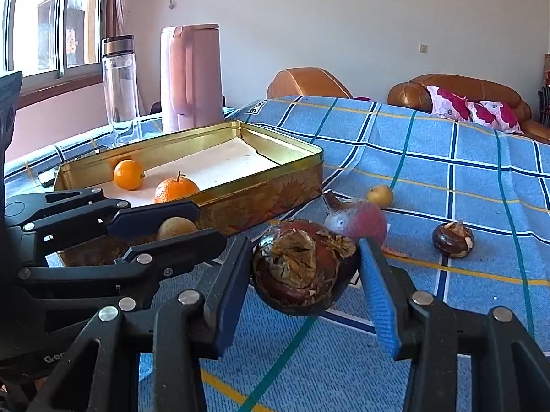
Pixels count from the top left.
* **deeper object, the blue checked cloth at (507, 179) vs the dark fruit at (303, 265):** The blue checked cloth
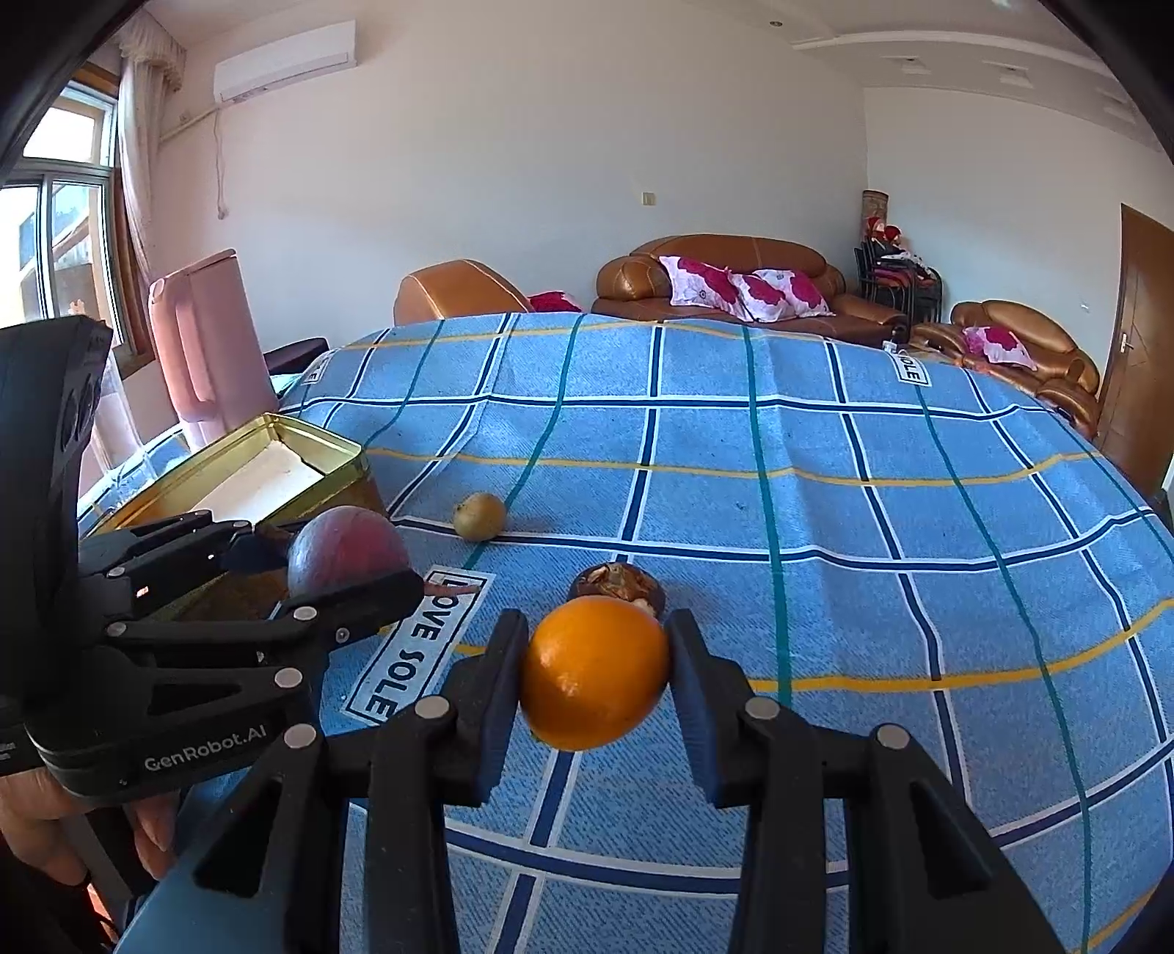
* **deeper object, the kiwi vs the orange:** The kiwi
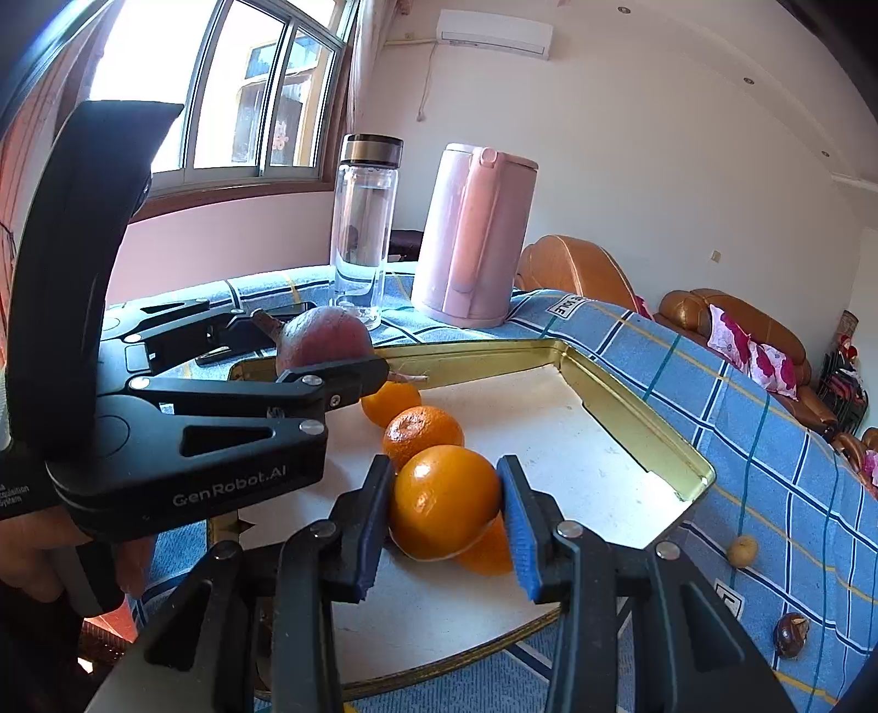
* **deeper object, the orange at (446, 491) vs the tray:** The tray
